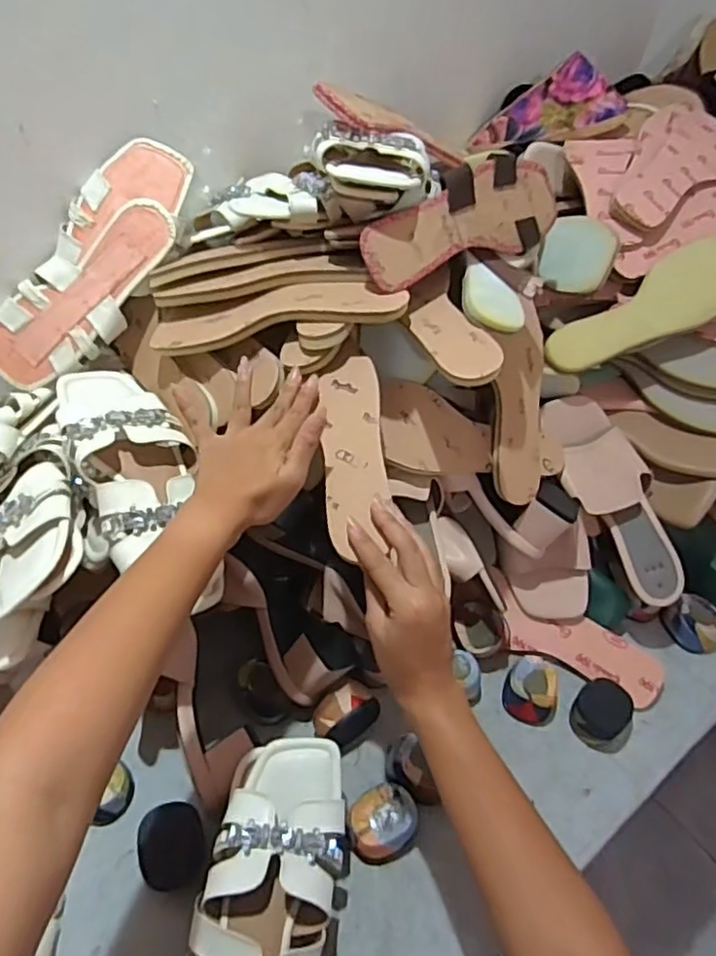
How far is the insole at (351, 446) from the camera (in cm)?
51.2
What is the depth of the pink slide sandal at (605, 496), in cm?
68.7
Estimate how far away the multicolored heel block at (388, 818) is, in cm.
55.8
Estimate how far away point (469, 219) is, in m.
0.58
